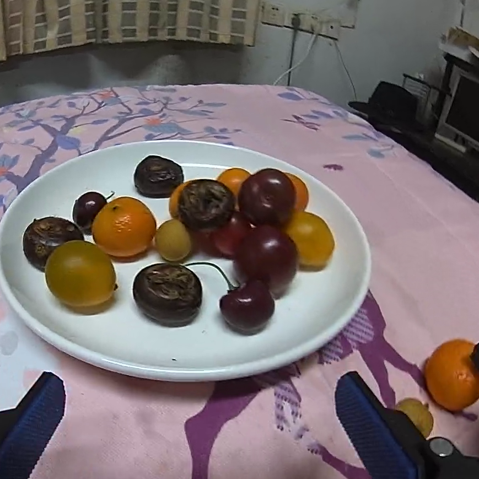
Could you work out the distance between the small yellowish-brown round fruit at (171,237) and the white oval plate at (116,339)? Answer in a sentence. Going straight from the small yellowish-brown round fruit at (171,237) to the white oval plate at (116,339) covers 7.5 centimeters.
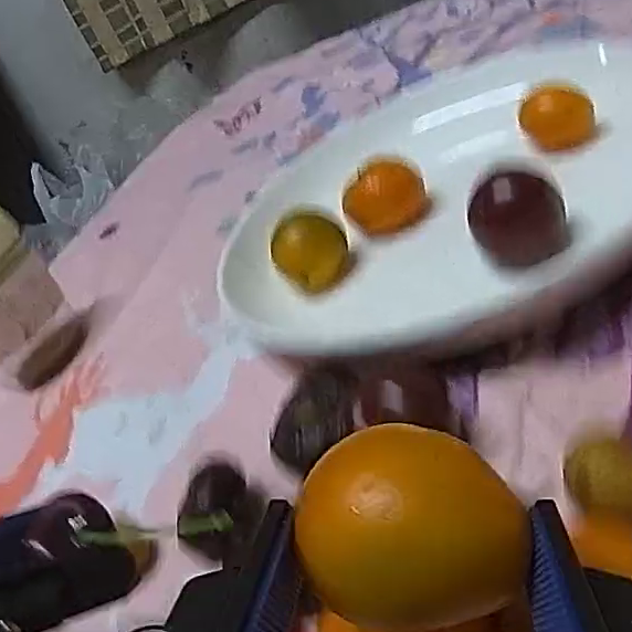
Could you work out the distance between the white oval plate at (424,290) and the yellow-orange tomato at (388,195)? Answer in a sentence. Going straight from the white oval plate at (424,290) to the yellow-orange tomato at (388,195) covers 6.4 centimeters.
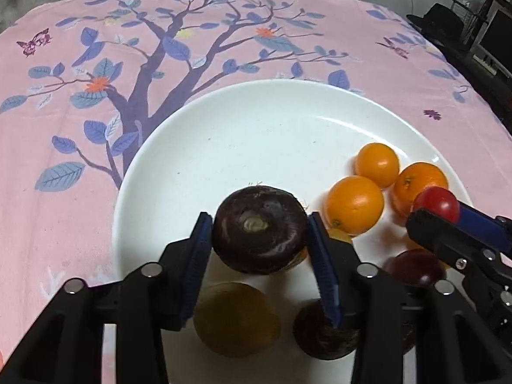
Could you work out the distance between the wrinkled dark fruit at (258,233) and the white plate at (292,135)? Answer in a sentence. Going straight from the wrinkled dark fruit at (258,233) to the white plate at (292,135) covers 12.3 centimeters.
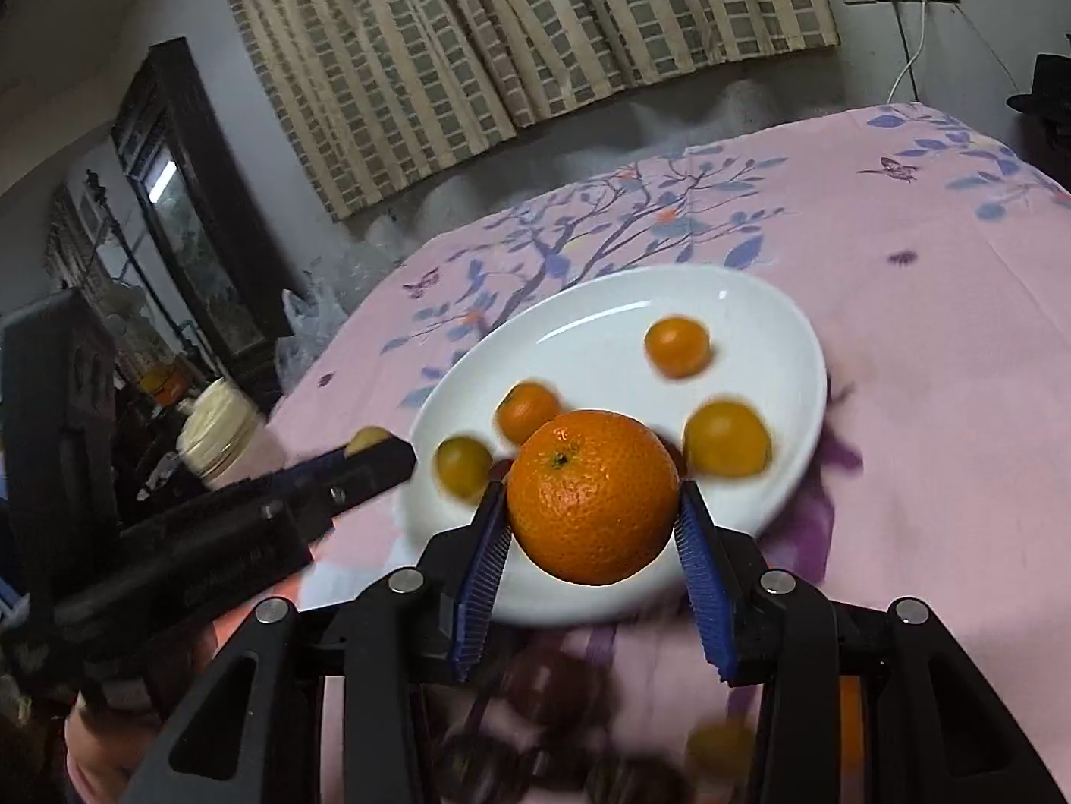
Could you work out the distance between the white oval plate at (580,339) and the smooth orange fruit at (592,483)? Answer in a sentence. Going straight from the white oval plate at (580,339) to the smooth orange fruit at (592,483) covers 24.7 centimeters.
